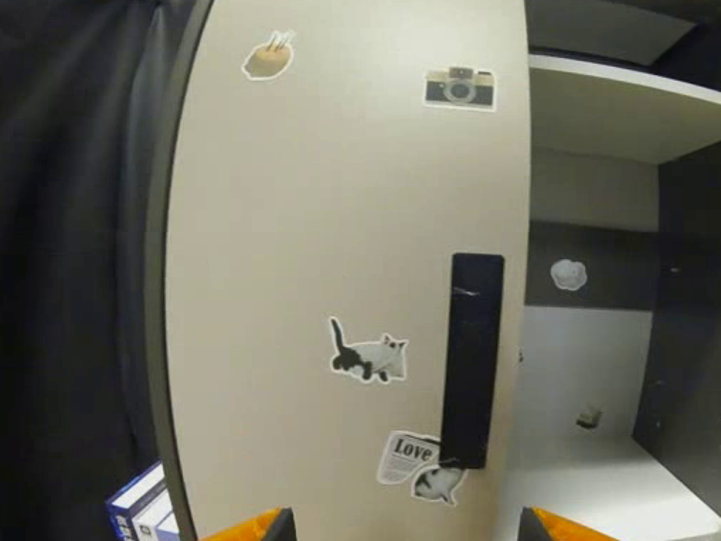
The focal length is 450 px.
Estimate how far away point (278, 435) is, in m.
0.31
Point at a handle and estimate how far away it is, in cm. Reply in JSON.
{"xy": [476, 271], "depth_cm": 24.6}
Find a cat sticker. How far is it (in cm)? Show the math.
Position in the image: (370, 363)
Opposite edges: (334, 345), (404, 366)
Apparent size = √((404 - 334)² + (366 - 345)²) = 73 px
True size ≈ 4.8 cm
Distance = focal length · true size / apparent size = 450 · 4.8 / 73 = 29.6 cm
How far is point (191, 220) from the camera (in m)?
0.29
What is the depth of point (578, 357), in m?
0.59
